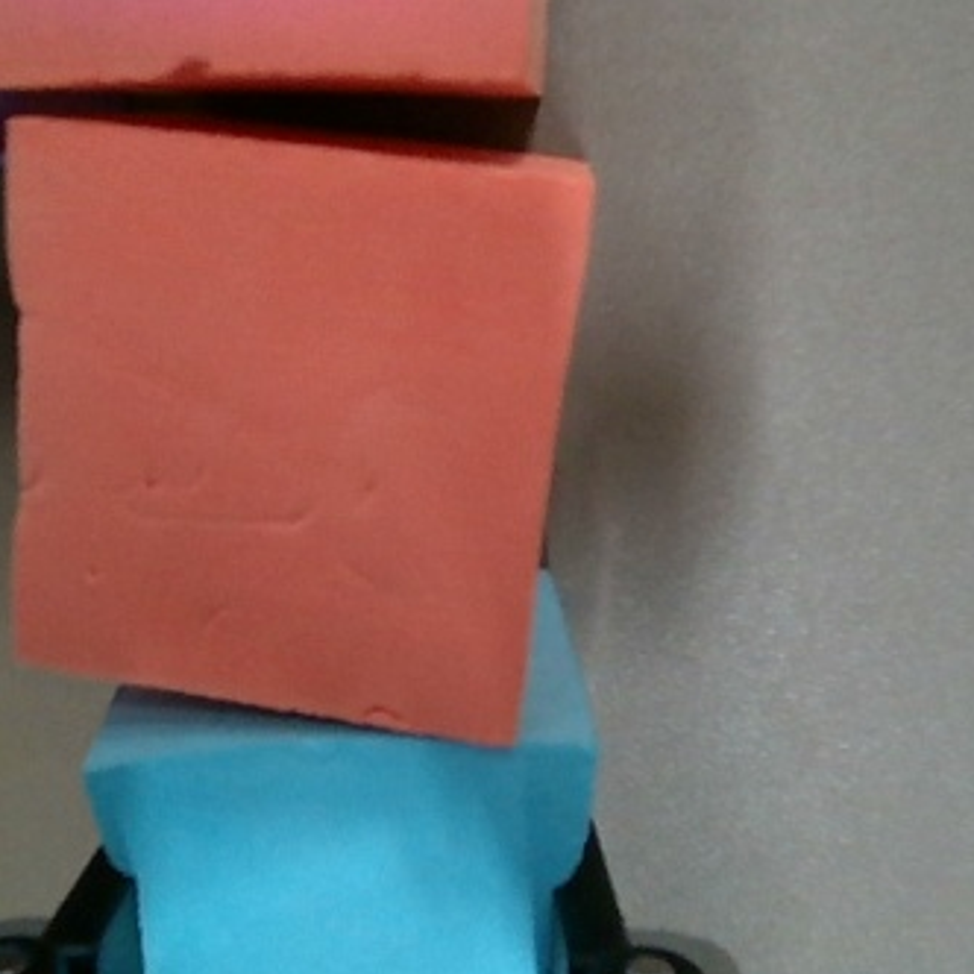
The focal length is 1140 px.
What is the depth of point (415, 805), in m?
0.133
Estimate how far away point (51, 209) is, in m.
0.113
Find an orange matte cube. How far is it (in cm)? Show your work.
Pixel: (297, 341)
Edges: (255, 706), (303, 139)
Size in pixels = √((303 − 255)² + (706 − 139)²) = 569 px
Real size ≈ 6.1 cm
Depth = focal length × real size ÷ size in pixels = 1140 × 6.1 ÷ 569 = 12.2 cm
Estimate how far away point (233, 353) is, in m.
0.115
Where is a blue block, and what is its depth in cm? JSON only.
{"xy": [344, 884], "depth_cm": 13.7}
